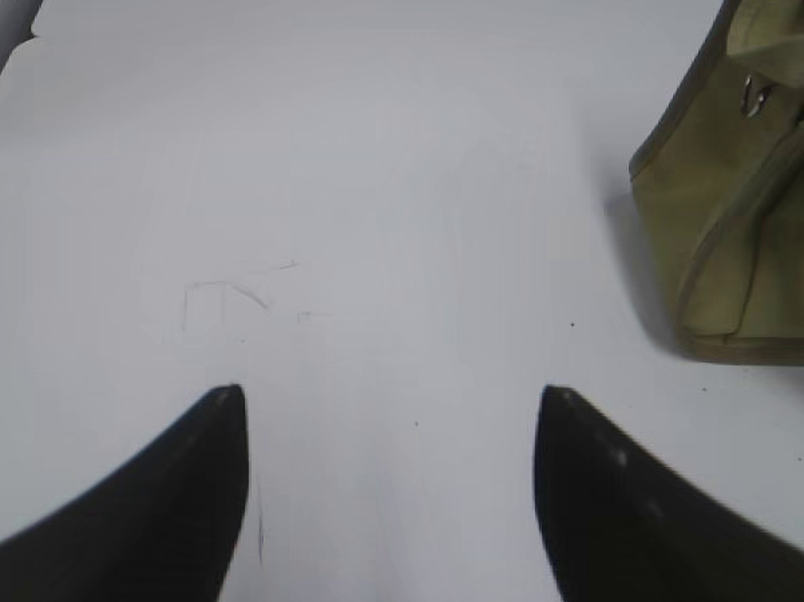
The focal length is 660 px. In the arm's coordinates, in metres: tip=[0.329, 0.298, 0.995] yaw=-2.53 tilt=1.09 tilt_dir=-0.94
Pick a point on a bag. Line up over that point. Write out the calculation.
Bag: pixel (716, 181)
Spot straight below the gripper: below the image
Offset right in the image ≈ 0.144 m
Offset up in the image ≈ 0.168 m
Image right, in the arm's axes = (cos(yaw), sin(yaw)) = (cos(-2.53), sin(-2.53)) = (-0.819, -0.574)
Image up, in the arm's axes = (-sin(yaw), cos(yaw)) = (0.574, -0.819)
Move = offset right × image right + offset up × image up = 0.144 × (-0.819, -0.574) + 0.168 × (0.574, -0.819) = (-0.022, -0.220) m
Goal = tip + move = (0.329, 0.298) + (-0.022, -0.220) = (0.307, 0.078) m
Distance to move = √((-0.022)² + (-0.220)²) = 0.221 m
Already lined up (within 0.02 m)? 0.221 ≥ 0.02, so no
